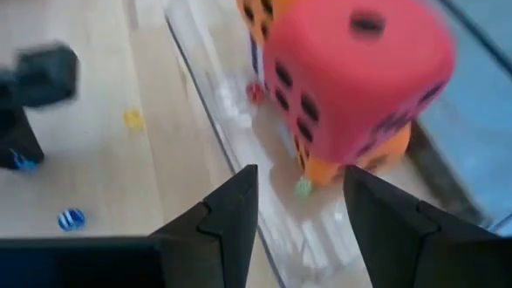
From the end effector fingertips to the red die at (358, 57) it is 6.0 centimeters.
